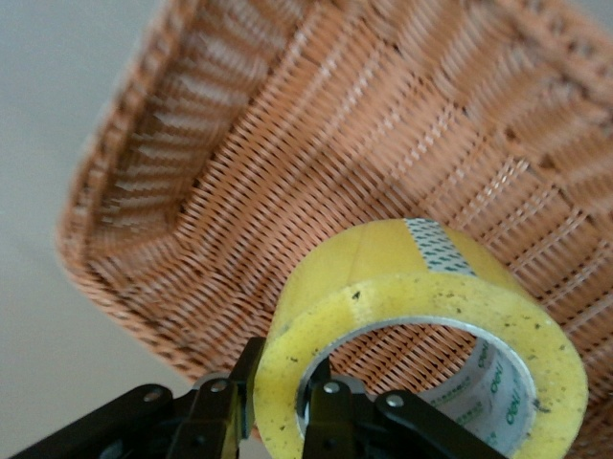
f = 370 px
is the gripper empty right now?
No, it's holding something.

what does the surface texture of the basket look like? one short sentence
It has a tightly woven, wicker-like texture.

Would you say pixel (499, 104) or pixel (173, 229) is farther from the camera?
pixel (173, 229)

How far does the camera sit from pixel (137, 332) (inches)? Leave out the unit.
8.3

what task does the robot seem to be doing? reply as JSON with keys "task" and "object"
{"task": "moving an object into or out of a basket", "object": "roll of tape"}

